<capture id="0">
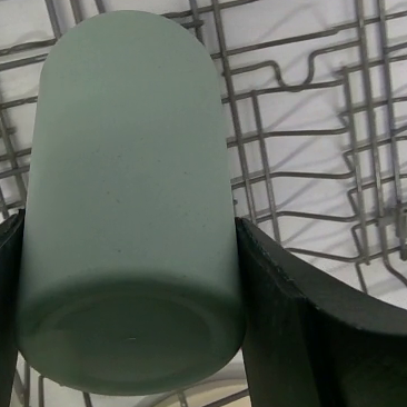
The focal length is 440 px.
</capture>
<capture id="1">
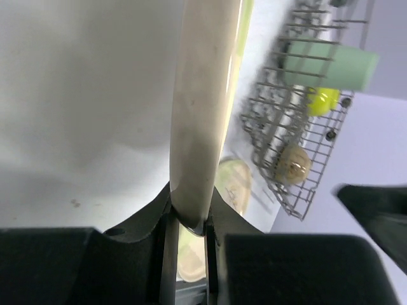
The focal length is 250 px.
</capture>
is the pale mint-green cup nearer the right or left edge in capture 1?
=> right
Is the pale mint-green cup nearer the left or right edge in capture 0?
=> left
